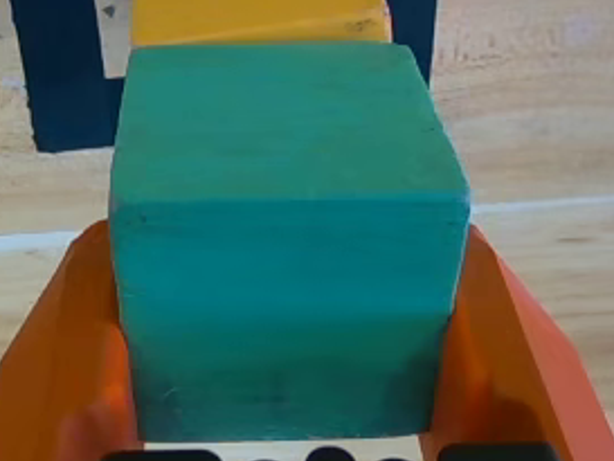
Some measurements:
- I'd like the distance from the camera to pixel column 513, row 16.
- About 21.9 cm from the camera.
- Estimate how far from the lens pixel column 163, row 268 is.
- Pixel column 163, row 268 sits about 10.3 cm away.
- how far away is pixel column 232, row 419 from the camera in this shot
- Maybe 12.0 cm.
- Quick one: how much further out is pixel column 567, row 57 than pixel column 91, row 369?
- Estimated 12.6 cm.
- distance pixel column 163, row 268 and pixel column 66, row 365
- Best guess: 1.6 cm.
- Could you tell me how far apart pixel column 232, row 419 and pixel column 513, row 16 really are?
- Around 14.0 cm.
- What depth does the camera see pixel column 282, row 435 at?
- 12.3 cm.
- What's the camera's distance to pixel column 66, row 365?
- The depth is 10.1 cm.
